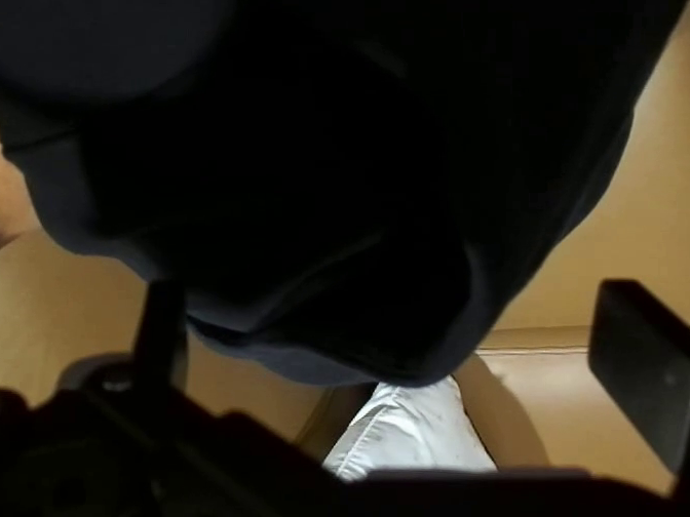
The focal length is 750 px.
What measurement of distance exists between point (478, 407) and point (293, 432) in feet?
0.860

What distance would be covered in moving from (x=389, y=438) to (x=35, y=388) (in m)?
0.451

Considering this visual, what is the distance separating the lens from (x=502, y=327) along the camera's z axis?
1021mm

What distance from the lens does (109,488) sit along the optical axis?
0.373 feet

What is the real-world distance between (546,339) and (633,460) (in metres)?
0.213

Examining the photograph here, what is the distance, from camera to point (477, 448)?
106.7cm

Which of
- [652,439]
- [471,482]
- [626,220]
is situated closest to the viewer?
[471,482]

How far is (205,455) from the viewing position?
90 mm

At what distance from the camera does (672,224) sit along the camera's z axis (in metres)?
0.855

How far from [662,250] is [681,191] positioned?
0.077 m

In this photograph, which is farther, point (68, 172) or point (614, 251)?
point (614, 251)

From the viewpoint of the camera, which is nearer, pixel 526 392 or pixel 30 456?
pixel 30 456

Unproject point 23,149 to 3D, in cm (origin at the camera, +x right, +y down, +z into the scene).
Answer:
(-9.2, -3.1, 20.6)

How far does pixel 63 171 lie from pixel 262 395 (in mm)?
829

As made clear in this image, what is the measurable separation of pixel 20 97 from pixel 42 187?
27 mm

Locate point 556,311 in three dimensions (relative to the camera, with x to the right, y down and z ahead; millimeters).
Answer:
(258, 65, 977)

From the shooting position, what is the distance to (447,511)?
0.090 m

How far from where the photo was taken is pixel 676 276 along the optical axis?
0.891 meters

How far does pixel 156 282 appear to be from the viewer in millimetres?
148

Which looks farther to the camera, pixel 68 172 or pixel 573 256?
pixel 573 256

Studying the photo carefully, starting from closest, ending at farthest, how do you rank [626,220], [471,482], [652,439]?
[471,482]
[652,439]
[626,220]

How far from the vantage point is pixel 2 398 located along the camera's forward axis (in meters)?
0.105

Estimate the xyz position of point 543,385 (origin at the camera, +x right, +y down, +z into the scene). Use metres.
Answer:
(0.258, 0.167, 1.041)
